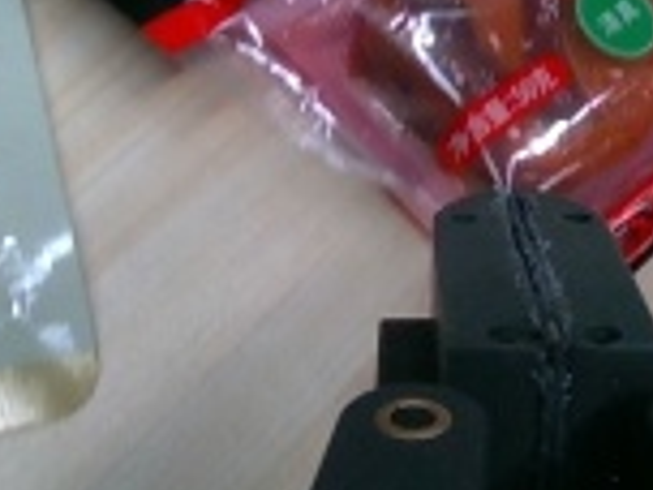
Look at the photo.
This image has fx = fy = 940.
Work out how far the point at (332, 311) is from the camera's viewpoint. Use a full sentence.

The distance from the camera to the point at (332, 311) is 0.166 m.

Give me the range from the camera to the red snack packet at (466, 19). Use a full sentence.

Seen from the camera, the red snack packet at (466, 19) lies at a depth of 0.167 m.

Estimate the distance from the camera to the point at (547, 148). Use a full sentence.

In this image, the depth of the point at (547, 148) is roughly 0.160 m.

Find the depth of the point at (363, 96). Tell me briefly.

The depth of the point at (363, 96) is 0.168 m.

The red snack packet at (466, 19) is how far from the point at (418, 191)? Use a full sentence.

The distance of the point at (418, 191) from the red snack packet at (466, 19) is about 0.033 m.

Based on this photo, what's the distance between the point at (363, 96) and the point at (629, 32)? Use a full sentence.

distance from the point at (363, 96) to the point at (629, 32) is roughly 0.051 m

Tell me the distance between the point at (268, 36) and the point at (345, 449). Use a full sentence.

The actual distance between the point at (268, 36) and the point at (345, 449) is close to 0.119 m.

